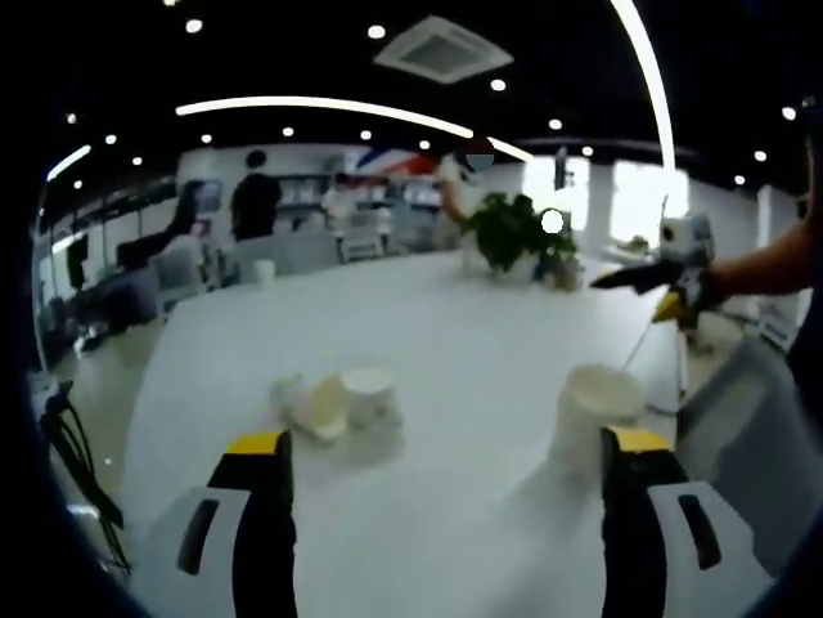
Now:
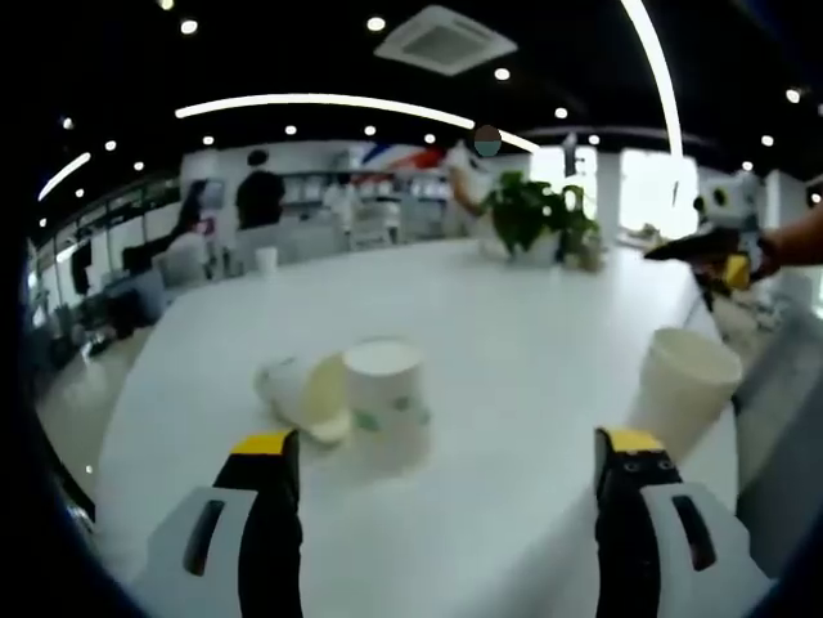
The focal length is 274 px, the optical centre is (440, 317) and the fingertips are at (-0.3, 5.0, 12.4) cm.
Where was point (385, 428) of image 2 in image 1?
[371, 430]
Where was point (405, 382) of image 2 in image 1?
[383, 398]
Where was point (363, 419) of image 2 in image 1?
[355, 423]
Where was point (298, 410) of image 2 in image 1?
[306, 416]
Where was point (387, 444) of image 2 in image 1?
[374, 443]
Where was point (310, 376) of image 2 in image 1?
[315, 392]
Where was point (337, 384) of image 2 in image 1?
[335, 396]
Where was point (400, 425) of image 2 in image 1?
[382, 429]
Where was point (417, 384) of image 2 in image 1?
[394, 401]
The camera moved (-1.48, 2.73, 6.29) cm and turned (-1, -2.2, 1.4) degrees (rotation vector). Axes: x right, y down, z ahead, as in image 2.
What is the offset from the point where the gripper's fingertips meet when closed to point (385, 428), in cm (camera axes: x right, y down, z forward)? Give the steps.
In image 1: (371, 430)
Lens distortion: small
Without the rotation = (371, 430) rotated by (1, 2.2, -1.4) degrees = (385, 425)
Parallax in y = 425 - 428 = -3 px, too small to triangulate
Estimated depth ≈ 16.7 cm
Right of the camera ≈ -3.6 cm
Down from the camera ≈ 7.3 cm
Offset = (right, down, depth) - fingertips = (-3.6, 7.3, 16.7) - (-0.3, 5.0, 12.4) = (-3.3, 2.3, 4.3) cm
Would closing now pinch that exact spot? no
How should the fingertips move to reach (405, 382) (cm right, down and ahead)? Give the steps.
In image 1: (383, 398)
Lens distortion: too large to triangulate
Estimated depth ≈ 16.1 cm
Right of the camera ≈ -2.1 cm
Down from the camera ≈ 4.0 cm
Offset = (right, down, depth) - fingertips = (-2.1, 4.0, 16.1) - (-0.3, 5.0, 12.4) = (-1.8, -1.0, 3.7) cm
Would closing now pinch that exact spot? no
